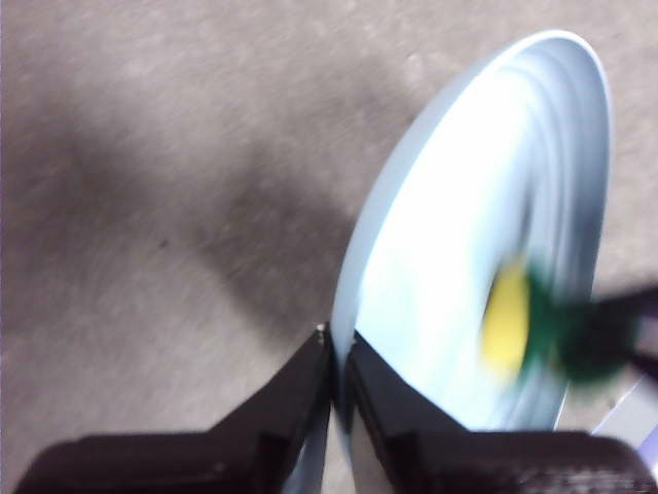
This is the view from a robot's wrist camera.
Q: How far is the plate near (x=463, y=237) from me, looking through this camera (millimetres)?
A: 172
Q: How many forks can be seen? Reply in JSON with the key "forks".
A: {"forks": 0}
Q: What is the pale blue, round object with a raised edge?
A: It is a plate.
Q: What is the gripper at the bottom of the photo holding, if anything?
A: the rim of a plate
